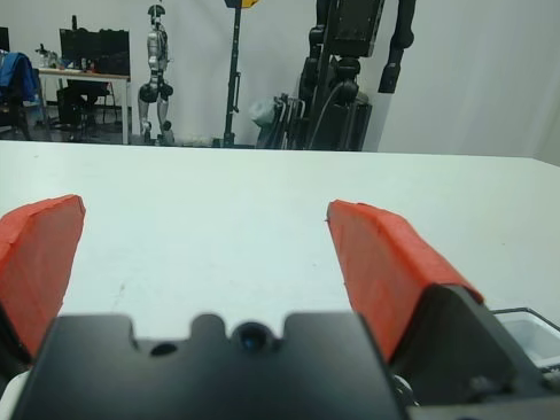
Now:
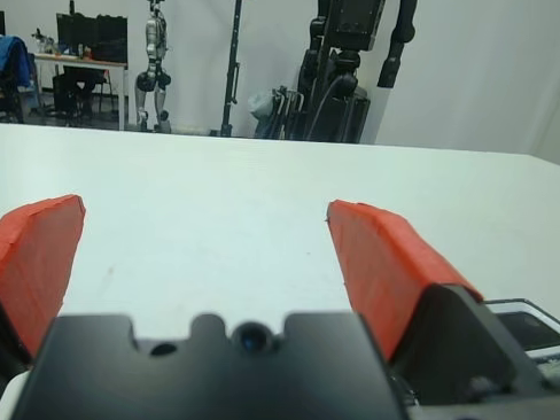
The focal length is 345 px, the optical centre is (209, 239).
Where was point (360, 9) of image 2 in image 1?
[359, 17]
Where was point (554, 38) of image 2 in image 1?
[555, 39]
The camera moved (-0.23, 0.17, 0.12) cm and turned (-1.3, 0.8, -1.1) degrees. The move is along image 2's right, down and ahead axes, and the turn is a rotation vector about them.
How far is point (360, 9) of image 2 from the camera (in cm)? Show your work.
In image 1: (359, 17)
Lens distortion: small
Without the rotation = (359, 17) rotated by (1.3, -0.8, 1.1) degrees = (360, 10)
Parallax in y = 10 - 9 = 1 px, too small to triangulate
Depth ≈ 105.4 cm
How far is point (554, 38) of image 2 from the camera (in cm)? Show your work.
In image 1: (555, 39)
Lens distortion: too large to triangulate
Depth ≈ 181.4 cm
